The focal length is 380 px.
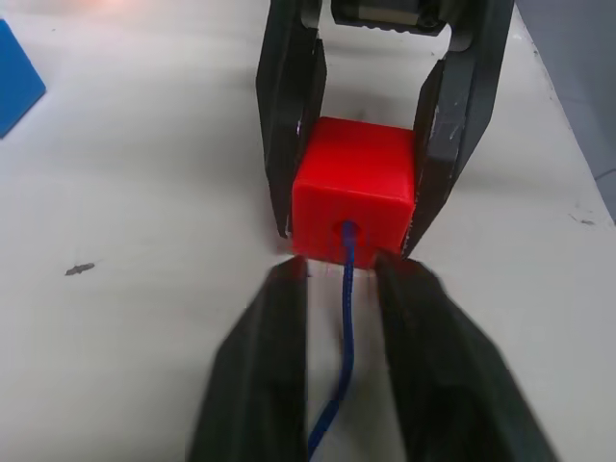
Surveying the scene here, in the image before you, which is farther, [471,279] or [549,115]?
[549,115]

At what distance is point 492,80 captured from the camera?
0.088 meters

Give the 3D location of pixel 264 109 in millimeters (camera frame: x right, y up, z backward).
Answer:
(-11, 30, -96)

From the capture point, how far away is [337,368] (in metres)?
0.090

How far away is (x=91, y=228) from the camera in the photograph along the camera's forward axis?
114mm

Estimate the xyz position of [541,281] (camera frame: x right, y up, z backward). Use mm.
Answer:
(69, -16, -111)

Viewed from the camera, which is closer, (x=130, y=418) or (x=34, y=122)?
(x=130, y=418)

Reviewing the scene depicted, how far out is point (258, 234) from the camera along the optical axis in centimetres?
11.4

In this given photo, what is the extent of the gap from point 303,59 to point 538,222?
0.091 meters

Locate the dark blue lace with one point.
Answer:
(345,289)

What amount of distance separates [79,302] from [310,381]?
65mm

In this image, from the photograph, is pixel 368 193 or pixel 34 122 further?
pixel 34 122

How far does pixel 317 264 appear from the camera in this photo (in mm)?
110

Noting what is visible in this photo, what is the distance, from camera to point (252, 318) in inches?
2.83

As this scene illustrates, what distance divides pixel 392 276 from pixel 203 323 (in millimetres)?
50

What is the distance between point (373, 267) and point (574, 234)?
72mm

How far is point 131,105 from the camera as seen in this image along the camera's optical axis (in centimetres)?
14.6

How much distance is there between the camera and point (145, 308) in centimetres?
10.0
